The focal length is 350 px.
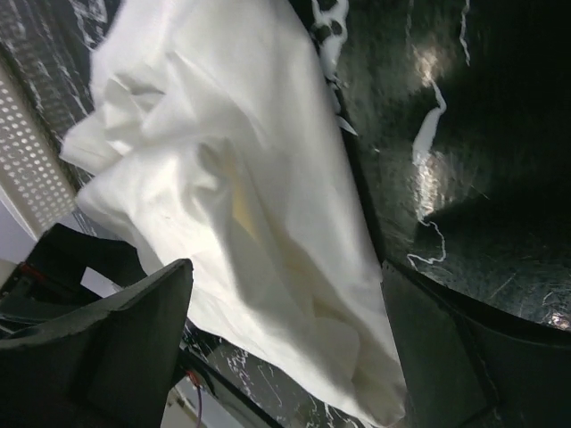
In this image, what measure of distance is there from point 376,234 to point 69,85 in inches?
13.63

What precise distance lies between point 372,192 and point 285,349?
0.285ft

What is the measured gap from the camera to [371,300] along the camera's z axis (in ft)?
0.580

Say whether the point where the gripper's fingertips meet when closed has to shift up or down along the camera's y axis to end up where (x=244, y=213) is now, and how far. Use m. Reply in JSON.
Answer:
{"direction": "up", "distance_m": 0.021}

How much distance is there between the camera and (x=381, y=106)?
0.130 meters

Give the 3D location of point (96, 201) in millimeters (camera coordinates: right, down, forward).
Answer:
(-151, -12, 273)

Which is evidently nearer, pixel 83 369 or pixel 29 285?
pixel 83 369

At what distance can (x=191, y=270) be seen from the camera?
0.480ft

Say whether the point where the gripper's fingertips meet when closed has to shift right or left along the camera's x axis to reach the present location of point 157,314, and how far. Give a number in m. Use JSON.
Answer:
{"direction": "left", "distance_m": 0.039}

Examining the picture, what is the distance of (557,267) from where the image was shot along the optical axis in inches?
4.58

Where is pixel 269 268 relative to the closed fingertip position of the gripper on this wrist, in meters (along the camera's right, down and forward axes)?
(-0.008, 0.005, 0.021)

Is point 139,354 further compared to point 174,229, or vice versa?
point 174,229

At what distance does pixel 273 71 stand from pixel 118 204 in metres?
0.160

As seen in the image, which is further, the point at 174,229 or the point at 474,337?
the point at 174,229

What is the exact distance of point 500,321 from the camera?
78 millimetres

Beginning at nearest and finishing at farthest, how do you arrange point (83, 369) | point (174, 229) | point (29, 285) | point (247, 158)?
point (83, 369) < point (247, 158) < point (174, 229) < point (29, 285)

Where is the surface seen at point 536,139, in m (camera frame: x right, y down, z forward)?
(0.073, -0.023, 0.102)

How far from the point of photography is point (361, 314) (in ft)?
0.599

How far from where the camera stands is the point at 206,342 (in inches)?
20.17

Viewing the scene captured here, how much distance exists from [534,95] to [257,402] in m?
0.507

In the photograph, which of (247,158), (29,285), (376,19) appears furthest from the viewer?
(29,285)

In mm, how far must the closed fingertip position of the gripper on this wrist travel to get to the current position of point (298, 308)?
37

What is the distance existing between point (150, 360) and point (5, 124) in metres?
0.543

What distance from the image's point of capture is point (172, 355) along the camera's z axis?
12.2 cm

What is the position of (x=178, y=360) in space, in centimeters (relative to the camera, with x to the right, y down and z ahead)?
(-21.9, 28.4, 68.9)

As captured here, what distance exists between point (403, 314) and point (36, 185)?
598mm

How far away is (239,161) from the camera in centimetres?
16.5
